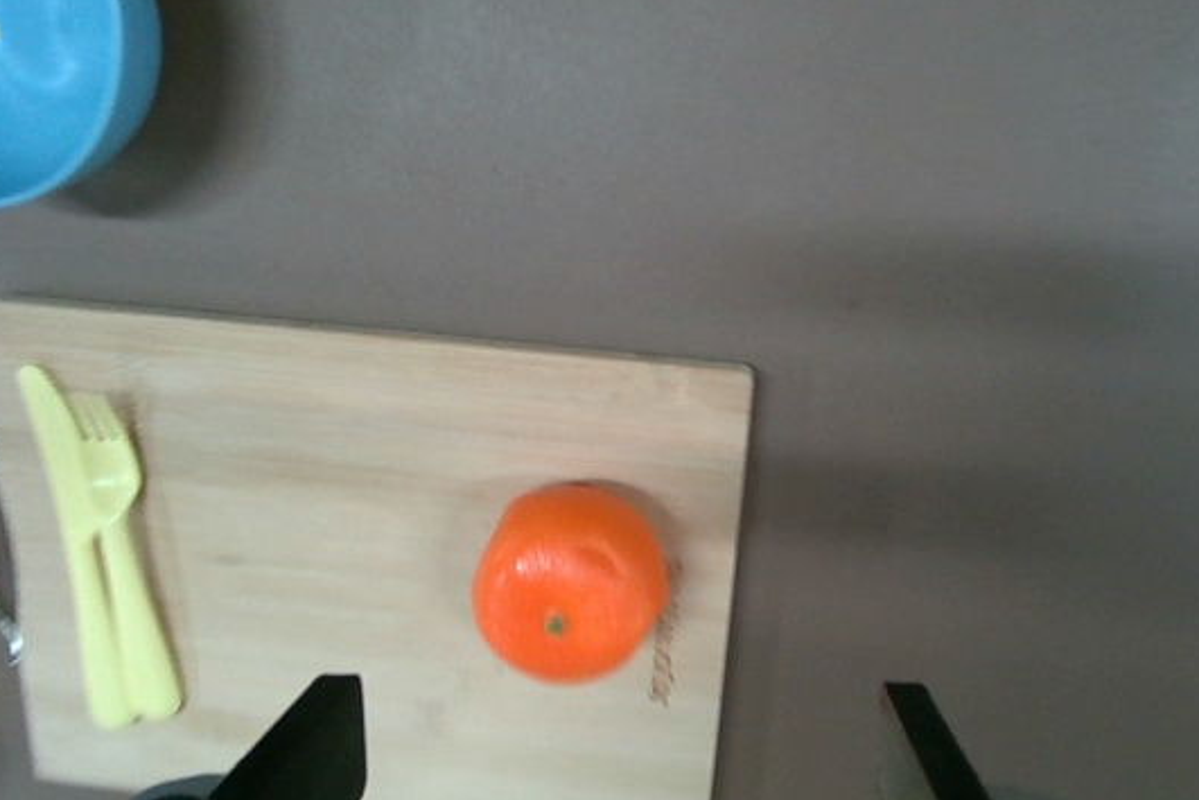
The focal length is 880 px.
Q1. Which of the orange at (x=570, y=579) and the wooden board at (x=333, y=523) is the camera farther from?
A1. the wooden board

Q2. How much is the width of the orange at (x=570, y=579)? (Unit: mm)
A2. 69 mm

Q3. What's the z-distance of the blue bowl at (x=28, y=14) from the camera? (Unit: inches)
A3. 13.0 in

